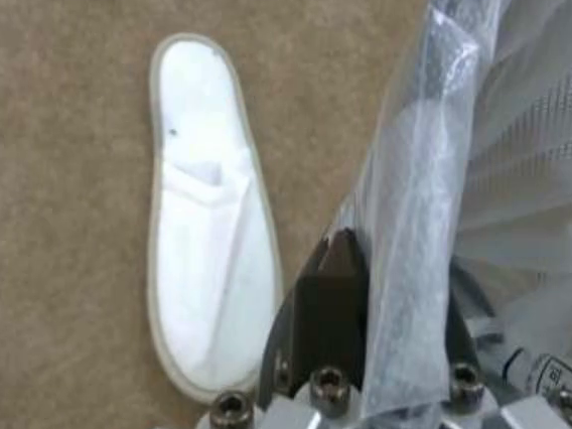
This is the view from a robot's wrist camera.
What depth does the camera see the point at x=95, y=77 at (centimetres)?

approx. 46.8 cm

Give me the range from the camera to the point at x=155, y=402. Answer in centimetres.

approx. 37.5 cm

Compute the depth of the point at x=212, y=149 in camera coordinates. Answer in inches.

approx. 17.5 in

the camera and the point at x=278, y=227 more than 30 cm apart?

yes

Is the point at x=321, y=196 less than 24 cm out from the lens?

no

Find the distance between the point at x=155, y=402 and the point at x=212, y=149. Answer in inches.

approx. 6.7 in

